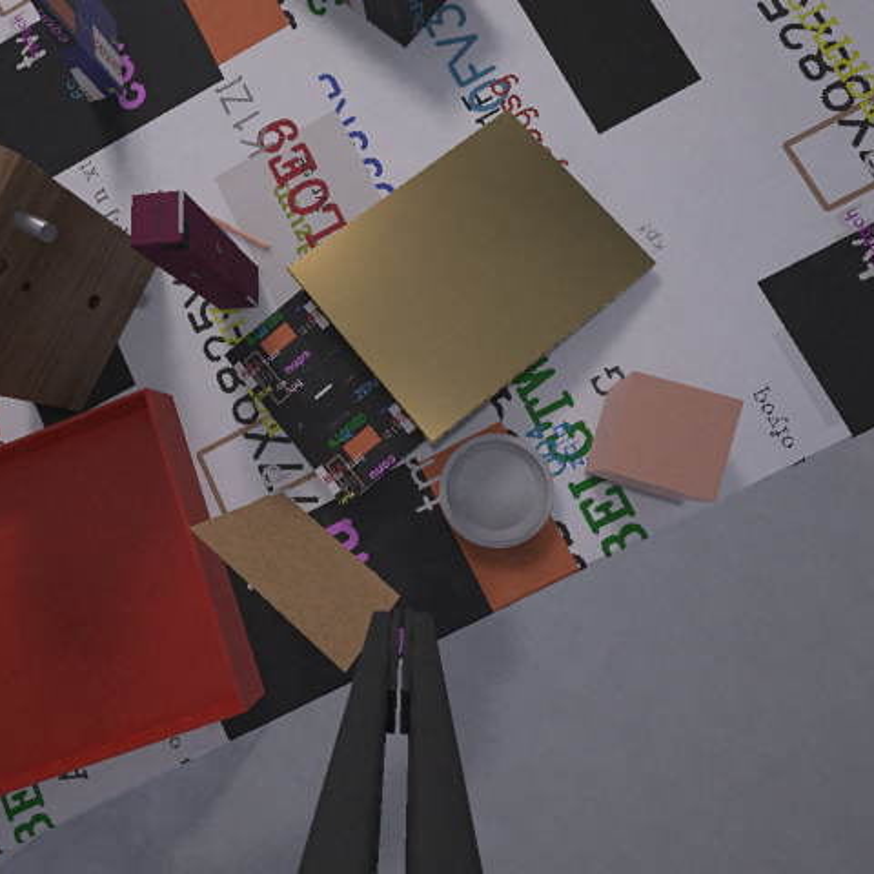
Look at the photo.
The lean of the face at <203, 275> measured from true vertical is 0 deg.
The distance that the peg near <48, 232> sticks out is 1.4 centimeters.
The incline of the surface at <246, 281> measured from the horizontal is 90 deg.
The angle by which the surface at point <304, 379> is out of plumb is 90 deg.
